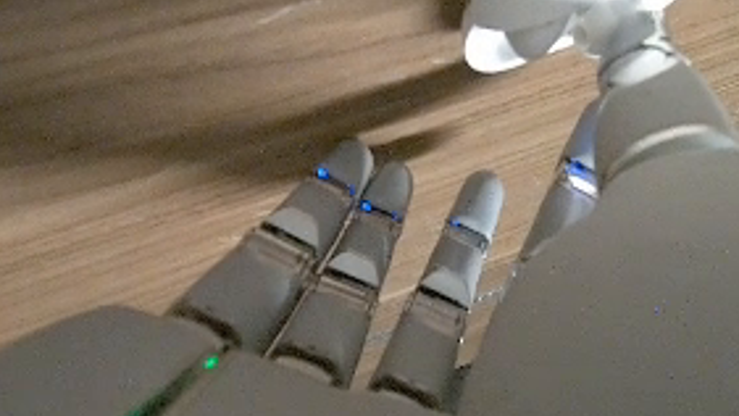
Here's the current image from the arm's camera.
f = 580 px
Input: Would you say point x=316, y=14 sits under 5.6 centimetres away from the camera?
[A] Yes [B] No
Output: B
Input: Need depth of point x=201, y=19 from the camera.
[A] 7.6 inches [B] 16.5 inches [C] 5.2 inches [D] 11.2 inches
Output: C
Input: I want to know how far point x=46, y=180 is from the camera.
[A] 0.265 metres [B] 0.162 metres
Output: B
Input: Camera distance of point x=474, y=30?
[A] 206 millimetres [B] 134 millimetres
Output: B
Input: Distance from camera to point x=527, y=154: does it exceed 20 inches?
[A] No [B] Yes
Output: A
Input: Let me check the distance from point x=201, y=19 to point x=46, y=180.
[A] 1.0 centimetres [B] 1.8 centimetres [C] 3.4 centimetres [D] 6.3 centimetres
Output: D
